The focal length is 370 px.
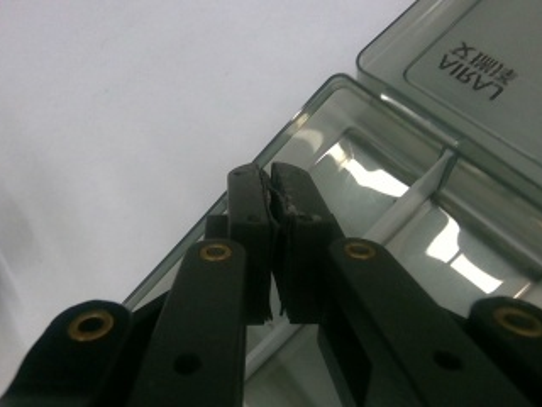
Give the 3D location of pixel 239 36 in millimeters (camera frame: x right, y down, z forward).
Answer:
(-18, -94, 205)

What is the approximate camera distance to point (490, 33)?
14.9cm

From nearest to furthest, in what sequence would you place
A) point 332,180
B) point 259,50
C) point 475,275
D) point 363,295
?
point 363,295, point 475,275, point 332,180, point 259,50

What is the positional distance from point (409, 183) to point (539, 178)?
0.141ft

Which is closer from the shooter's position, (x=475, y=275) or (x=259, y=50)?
(x=475, y=275)

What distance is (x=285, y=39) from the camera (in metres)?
0.195

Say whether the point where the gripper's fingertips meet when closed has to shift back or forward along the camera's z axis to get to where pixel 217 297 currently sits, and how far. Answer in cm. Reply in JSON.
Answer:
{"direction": "back", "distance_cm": 5.2}

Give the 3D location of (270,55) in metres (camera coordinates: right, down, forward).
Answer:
(-0.001, -0.079, 0.196)

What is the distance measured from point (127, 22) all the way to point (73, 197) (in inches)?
4.80

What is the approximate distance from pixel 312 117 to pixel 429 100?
0.044 meters

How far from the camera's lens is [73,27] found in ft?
0.837

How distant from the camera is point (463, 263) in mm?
148

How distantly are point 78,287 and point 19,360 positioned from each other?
58mm

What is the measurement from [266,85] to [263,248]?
0.131 meters

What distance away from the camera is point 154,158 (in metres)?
0.204

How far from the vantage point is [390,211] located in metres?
0.121

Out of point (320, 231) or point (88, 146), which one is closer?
point (320, 231)

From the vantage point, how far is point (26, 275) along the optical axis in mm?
215

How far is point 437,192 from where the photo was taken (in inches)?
6.11

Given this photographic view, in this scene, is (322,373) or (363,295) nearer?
(363,295)

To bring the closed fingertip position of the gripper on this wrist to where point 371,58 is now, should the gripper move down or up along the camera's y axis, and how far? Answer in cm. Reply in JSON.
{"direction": "up", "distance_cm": 6.5}

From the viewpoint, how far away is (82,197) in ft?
0.706

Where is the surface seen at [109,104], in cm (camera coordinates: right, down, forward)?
(-10.3, -6.3, 22.6)

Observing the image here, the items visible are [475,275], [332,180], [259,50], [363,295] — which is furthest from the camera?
[259,50]

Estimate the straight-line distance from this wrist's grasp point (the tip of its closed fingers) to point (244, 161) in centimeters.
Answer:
7.9

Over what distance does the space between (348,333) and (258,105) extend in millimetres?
143

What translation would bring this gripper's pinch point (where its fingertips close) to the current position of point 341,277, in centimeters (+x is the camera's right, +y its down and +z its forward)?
(1.4, 0.7, -4.3)
